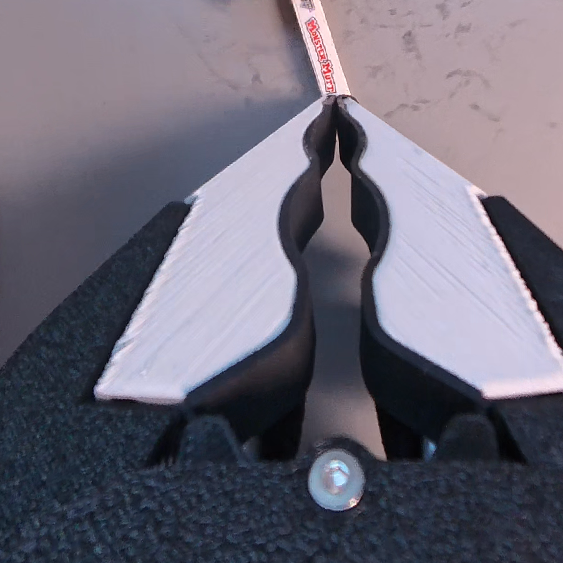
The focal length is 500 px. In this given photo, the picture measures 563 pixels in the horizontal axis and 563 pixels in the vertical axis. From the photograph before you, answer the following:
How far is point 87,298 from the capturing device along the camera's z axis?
0.273 feet

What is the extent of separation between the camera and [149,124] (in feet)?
0.571

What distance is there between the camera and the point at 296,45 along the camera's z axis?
6.03 inches

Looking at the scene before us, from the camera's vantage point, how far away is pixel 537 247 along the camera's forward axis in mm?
83

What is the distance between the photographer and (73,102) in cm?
18.2

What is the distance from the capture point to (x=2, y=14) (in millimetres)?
187

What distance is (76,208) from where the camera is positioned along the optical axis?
0.615 ft

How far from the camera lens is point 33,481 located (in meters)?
0.066
